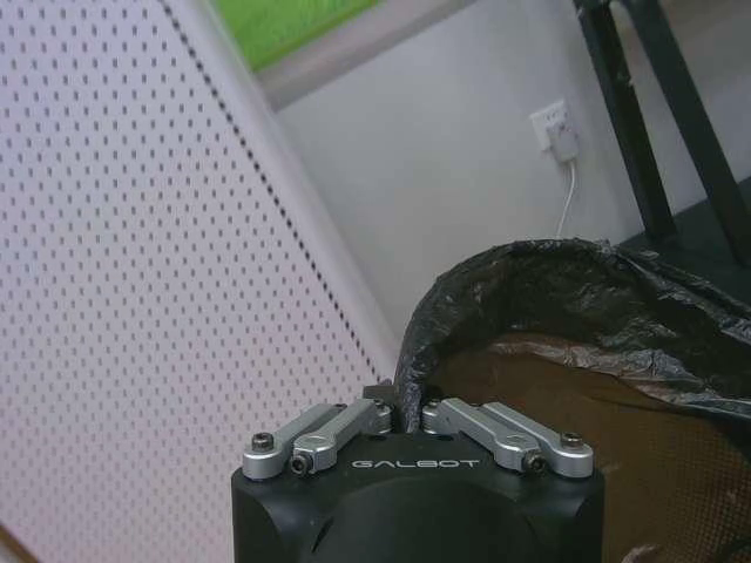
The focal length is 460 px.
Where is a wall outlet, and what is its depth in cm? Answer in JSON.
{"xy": [554, 114], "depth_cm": 99.0}
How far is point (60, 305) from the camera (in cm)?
51.4
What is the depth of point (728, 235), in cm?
77.0
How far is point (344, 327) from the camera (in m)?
0.551
